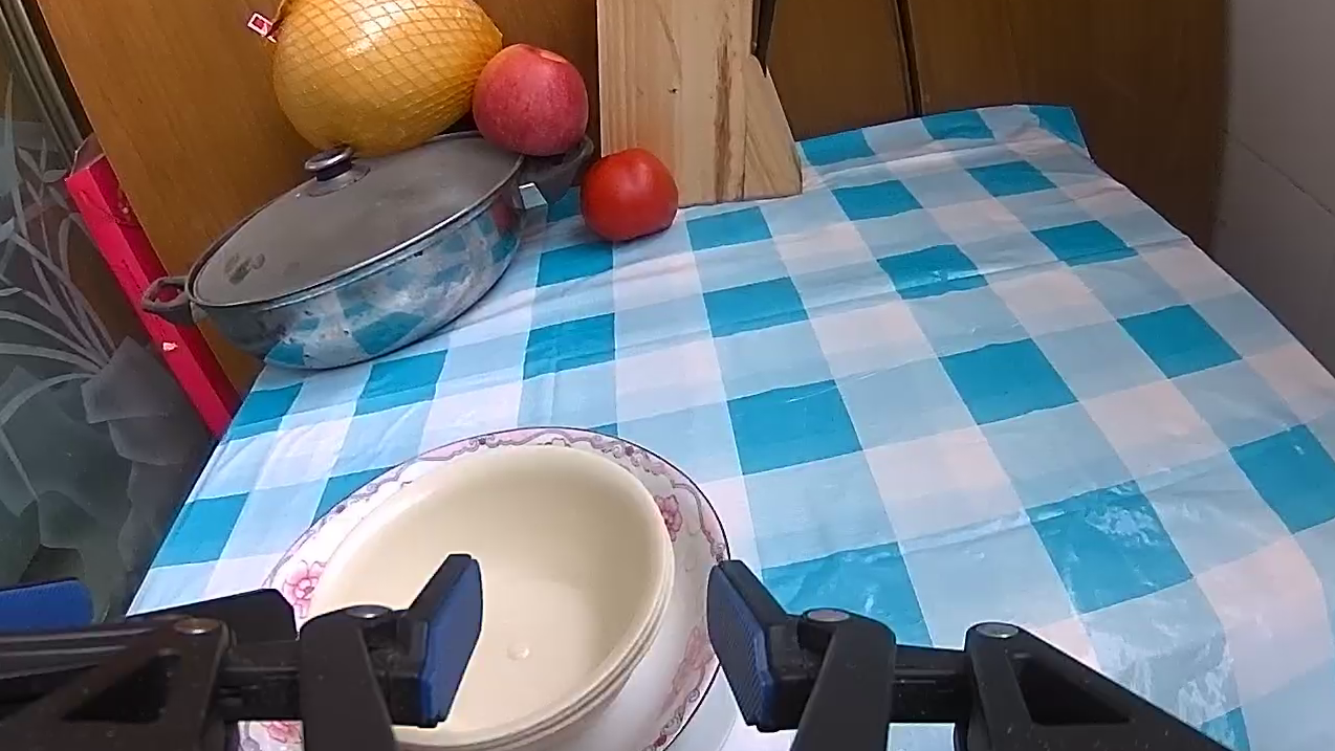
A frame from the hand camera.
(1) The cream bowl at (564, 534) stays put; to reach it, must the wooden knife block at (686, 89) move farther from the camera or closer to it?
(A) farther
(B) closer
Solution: (B)
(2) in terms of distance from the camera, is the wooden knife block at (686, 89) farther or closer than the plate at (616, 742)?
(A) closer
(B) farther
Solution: (B)
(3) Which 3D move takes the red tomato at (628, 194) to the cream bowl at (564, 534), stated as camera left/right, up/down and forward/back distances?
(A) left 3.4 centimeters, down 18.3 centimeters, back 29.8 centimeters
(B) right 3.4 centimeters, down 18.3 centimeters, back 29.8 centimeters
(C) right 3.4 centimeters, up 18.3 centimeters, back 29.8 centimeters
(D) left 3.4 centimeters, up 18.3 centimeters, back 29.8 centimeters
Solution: (A)
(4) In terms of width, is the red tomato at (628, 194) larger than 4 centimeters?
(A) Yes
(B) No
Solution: (A)
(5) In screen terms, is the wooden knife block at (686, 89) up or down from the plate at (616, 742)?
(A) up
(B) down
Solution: (A)
